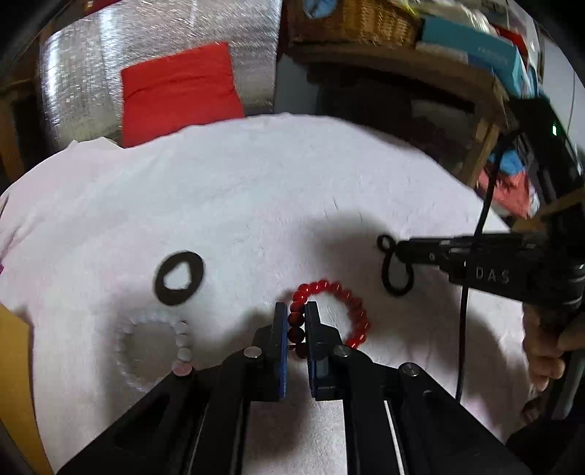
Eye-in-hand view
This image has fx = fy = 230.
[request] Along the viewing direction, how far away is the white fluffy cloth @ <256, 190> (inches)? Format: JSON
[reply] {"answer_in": 9.9}
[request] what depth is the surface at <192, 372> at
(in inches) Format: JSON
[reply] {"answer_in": 2.4}
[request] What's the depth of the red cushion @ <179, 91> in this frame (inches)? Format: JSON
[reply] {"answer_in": 19.9}
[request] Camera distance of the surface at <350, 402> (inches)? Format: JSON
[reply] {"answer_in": 2.0}
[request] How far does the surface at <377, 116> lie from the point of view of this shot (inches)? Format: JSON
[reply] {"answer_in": 30.2}
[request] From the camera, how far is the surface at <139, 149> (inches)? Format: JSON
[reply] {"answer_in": 15.0}
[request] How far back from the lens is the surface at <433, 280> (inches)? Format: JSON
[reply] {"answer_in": 7.1}
